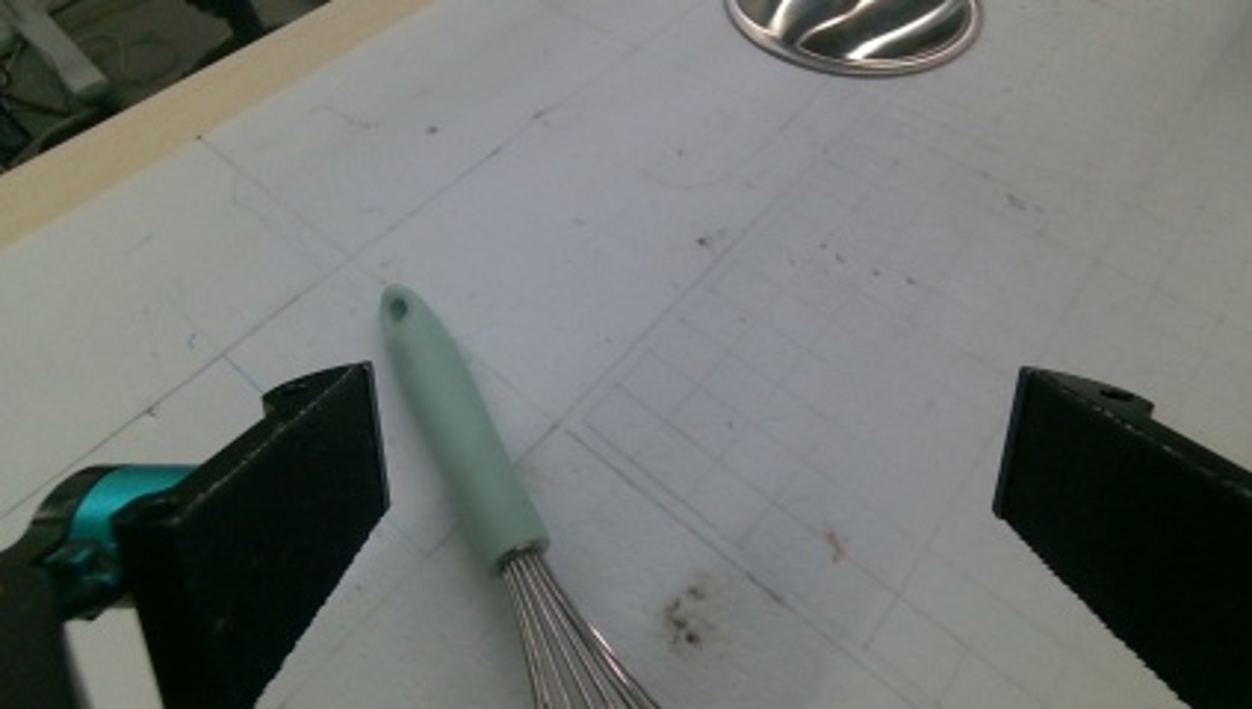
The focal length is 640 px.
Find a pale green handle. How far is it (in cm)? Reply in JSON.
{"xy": [494, 506], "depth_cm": 19.8}
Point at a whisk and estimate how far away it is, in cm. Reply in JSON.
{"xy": [580, 677], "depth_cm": 19.4}
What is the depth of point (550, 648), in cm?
19.5
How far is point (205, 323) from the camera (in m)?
0.269
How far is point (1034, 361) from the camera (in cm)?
24.7
